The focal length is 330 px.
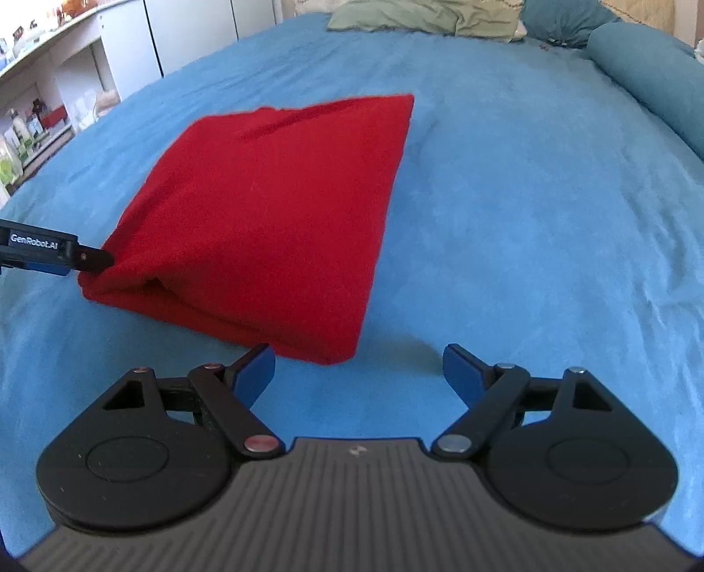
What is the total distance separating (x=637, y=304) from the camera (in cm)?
16.6

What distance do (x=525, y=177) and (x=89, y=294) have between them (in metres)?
0.375

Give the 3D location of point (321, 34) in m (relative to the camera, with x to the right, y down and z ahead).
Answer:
(-0.130, -0.819, 0.821)

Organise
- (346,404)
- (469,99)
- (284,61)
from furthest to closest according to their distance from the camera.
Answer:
(284,61), (469,99), (346,404)

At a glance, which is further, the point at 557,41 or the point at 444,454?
the point at 557,41

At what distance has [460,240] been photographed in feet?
0.694

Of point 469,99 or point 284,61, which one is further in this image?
point 284,61

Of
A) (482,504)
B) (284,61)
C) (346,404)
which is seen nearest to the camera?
(482,504)

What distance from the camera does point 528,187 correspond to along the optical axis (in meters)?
0.247

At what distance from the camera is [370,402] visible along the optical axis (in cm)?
15.2

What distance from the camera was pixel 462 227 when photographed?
0.716 feet

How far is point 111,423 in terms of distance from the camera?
0.053 meters

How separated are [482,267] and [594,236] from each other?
11.3 cm

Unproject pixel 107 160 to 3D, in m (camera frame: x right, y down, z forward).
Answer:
(-0.338, -0.168, 0.312)

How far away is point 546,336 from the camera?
0.163 m

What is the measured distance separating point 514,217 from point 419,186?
0.255 feet

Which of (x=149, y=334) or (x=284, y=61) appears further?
(x=284, y=61)

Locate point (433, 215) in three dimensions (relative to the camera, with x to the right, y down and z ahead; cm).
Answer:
(5.1, -5.1, 22.7)

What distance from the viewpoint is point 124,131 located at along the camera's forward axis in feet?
1.228

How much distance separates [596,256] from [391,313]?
0.162 m

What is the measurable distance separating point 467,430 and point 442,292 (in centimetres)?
13.0

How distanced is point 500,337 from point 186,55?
5.230 feet

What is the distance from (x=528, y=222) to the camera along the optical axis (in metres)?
0.220
